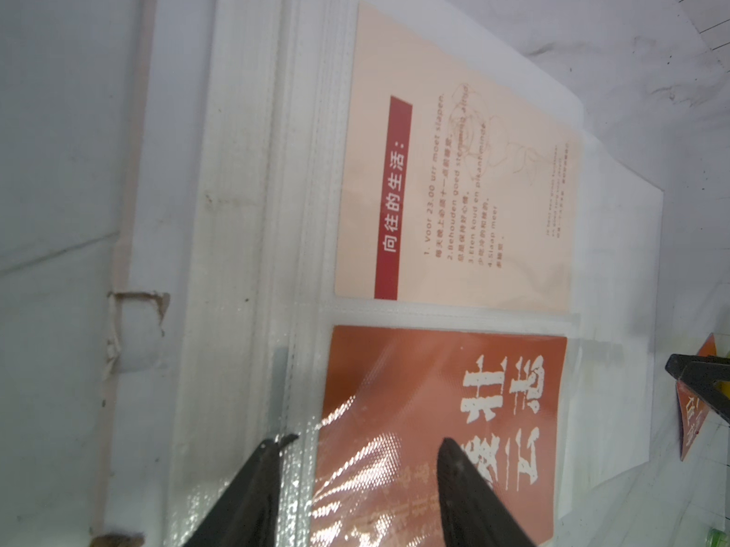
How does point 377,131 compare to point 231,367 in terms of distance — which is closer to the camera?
point 231,367

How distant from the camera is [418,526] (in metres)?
0.14

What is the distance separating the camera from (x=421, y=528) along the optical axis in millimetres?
140

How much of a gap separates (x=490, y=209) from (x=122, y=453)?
16.4cm

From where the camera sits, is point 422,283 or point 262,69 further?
point 422,283

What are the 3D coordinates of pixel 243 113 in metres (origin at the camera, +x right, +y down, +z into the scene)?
(-0.039, -0.047, 0.097)

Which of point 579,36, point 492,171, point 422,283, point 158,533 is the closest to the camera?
point 158,533

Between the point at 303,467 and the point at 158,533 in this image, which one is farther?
the point at 303,467

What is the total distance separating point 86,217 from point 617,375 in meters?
0.33

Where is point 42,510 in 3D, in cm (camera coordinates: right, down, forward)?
(-8.6, 5.9, 7.8)

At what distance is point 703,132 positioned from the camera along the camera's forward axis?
0.38 meters

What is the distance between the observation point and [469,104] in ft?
0.47

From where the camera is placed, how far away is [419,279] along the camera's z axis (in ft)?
0.43

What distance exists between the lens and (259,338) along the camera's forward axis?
0.10 meters

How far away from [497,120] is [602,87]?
145mm

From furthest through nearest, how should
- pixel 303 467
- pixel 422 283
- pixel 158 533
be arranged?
pixel 422 283 > pixel 303 467 > pixel 158 533

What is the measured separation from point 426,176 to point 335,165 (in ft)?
0.13

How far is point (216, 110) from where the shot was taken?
9.4cm

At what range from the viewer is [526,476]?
176mm

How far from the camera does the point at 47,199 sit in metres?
0.08

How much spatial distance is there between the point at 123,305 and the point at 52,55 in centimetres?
6.4

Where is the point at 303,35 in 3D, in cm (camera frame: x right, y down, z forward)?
(-2.1, -7.6, 10.5)

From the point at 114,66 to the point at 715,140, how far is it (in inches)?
23.53
